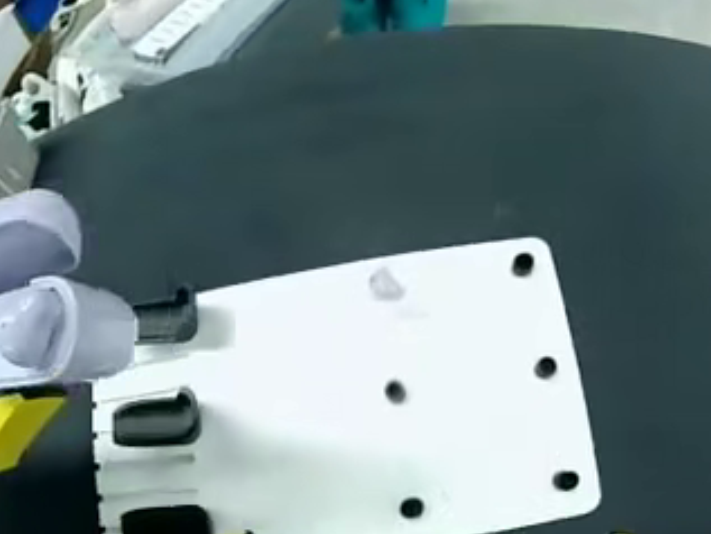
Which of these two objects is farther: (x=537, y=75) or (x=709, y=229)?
(x=537, y=75)

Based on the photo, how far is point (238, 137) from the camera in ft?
1.15

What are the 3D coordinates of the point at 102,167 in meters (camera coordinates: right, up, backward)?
(-0.226, 0.098, -0.375)

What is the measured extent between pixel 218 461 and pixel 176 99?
31.2 centimetres

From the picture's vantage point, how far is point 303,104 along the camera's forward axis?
0.35 meters

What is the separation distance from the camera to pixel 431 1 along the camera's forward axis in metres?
1.10

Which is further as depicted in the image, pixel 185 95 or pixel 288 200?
pixel 185 95

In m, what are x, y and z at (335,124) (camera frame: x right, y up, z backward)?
(-0.017, 0.106, -0.340)

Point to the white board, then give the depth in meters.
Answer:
(335, 434), 0.236 meters

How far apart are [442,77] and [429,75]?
0.035 feet

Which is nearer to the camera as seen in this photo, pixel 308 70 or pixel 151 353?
pixel 151 353

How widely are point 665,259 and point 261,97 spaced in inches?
12.66

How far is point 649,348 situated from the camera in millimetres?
234

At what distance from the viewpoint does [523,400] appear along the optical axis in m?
0.23

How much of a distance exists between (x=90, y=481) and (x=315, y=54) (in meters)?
0.37

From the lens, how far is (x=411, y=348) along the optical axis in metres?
0.25

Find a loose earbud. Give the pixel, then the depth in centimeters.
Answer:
[389,279], 23.8 centimeters

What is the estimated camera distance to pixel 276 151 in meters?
0.34

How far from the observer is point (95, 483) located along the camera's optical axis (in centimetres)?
25.6
